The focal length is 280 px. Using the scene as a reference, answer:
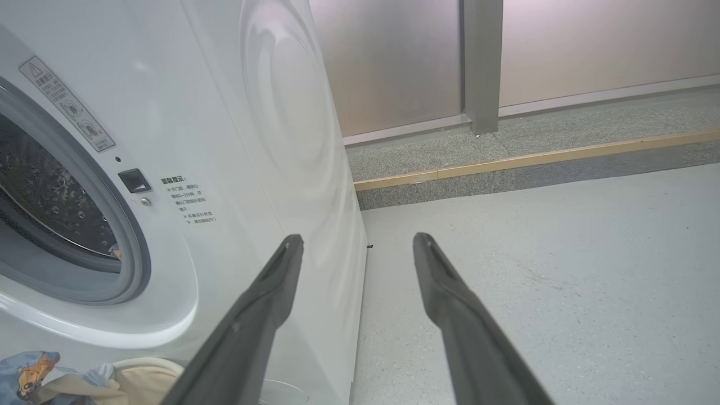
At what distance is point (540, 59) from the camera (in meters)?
0.97

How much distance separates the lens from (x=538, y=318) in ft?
1.77

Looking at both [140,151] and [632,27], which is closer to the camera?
[140,151]

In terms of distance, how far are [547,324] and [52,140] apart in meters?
0.76

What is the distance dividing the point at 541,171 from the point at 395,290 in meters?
0.62

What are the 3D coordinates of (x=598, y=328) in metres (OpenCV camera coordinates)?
(0.451, 0.238, 0.496)

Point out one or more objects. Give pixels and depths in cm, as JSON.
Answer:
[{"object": "grey upright post", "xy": [482, 62], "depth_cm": 91.9}, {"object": "wooden strip", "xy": [534, 159], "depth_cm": 85.6}, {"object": "raised speckled grey ledge", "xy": [563, 127], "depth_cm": 95.8}]

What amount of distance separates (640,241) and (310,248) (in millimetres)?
787

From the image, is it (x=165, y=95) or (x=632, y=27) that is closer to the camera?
(x=165, y=95)

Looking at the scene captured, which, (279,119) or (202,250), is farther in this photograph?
(279,119)

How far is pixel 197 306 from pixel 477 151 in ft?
3.02

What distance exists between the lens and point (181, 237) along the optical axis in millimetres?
278

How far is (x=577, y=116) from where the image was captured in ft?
3.31

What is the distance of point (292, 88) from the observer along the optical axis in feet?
1.24

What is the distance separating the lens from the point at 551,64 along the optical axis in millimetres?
975

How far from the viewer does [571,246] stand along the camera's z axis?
671 millimetres

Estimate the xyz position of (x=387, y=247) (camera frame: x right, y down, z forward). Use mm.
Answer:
(86, 135, 802)

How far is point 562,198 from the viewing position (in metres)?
0.83
